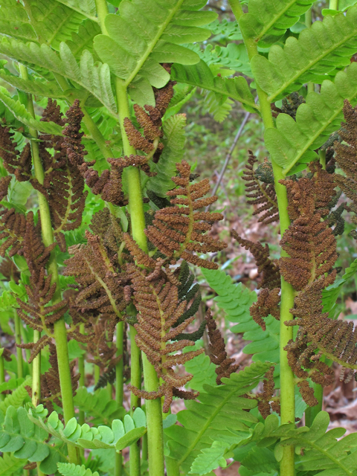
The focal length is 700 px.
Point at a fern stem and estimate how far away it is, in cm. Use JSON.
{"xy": [55, 279], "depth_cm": 37.5}
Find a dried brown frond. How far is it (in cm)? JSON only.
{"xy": [161, 332], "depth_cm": 30.5}
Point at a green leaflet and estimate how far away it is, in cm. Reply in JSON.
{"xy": [94, 433], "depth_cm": 32.2}
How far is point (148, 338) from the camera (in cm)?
30.3
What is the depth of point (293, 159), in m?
0.328
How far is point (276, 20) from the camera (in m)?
0.328
